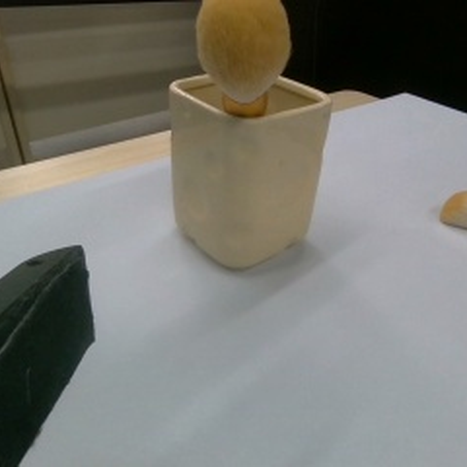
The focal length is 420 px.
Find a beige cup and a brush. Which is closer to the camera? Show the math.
Beige cup: pixel (246, 160), depth ≈ 23.2 cm
Brush: pixel (244, 30), depth ≈ 16.8 cm
Compare the depths: 16.8 < 23.2
Closer: brush
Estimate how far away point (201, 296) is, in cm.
26.5
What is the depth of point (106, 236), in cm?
30.8
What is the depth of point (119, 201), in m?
0.348
